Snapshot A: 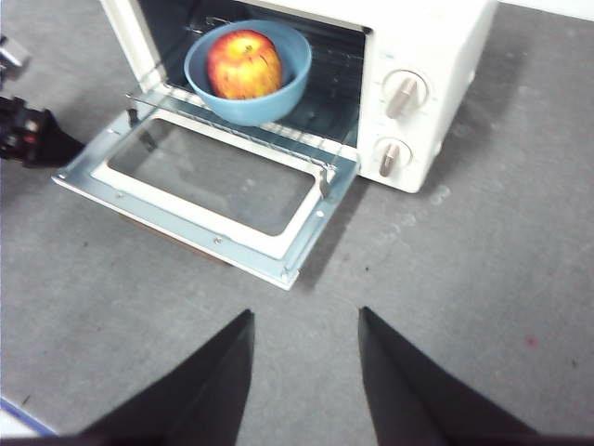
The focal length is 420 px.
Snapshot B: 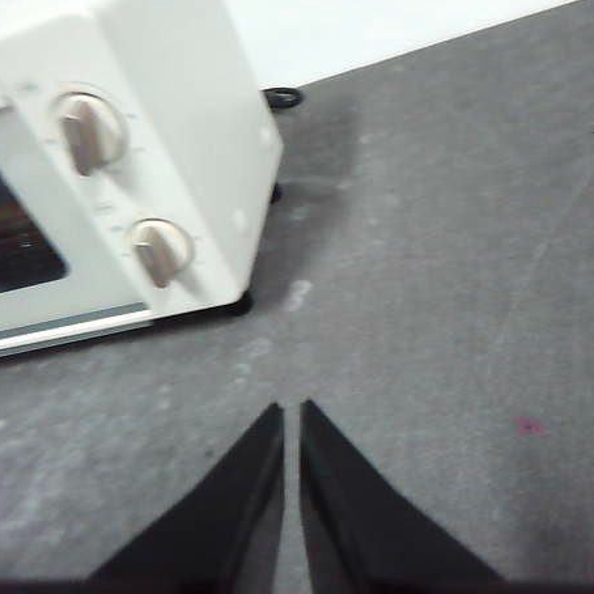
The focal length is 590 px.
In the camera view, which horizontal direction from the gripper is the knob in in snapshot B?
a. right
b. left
b
